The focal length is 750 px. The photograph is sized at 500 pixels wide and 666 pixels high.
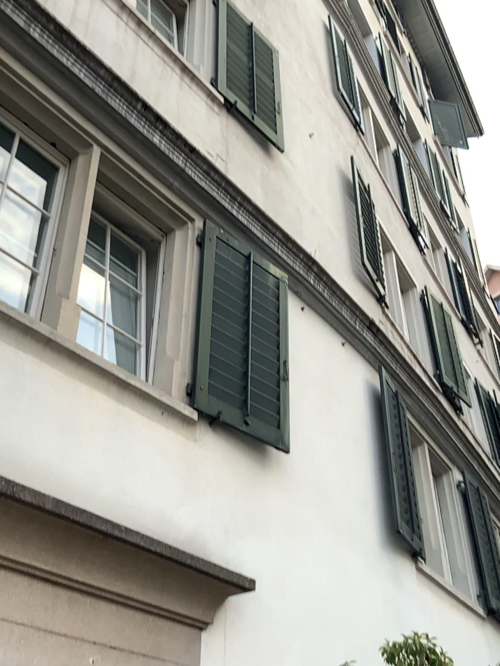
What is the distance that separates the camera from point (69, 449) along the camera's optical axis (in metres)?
3.13

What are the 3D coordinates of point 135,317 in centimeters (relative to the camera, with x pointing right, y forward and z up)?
(-64, 414, 8)

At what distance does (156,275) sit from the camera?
4381mm

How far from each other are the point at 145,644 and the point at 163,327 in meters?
1.73

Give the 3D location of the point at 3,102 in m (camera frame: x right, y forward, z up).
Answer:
(-1.25, 3.82, 1.17)

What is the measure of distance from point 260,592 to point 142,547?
103 cm

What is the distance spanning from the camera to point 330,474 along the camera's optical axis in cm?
491

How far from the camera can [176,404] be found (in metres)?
3.84

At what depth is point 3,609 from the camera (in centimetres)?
258

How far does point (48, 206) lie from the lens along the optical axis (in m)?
3.93

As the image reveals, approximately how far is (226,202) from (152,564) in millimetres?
2477

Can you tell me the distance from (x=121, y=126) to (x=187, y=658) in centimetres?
281

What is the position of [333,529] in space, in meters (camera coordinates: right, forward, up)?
(0.53, 4.68, -1.25)

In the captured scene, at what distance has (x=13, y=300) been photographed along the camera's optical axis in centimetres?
349

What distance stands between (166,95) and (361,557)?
3280 mm

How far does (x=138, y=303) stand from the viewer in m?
4.21

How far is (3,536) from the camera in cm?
262
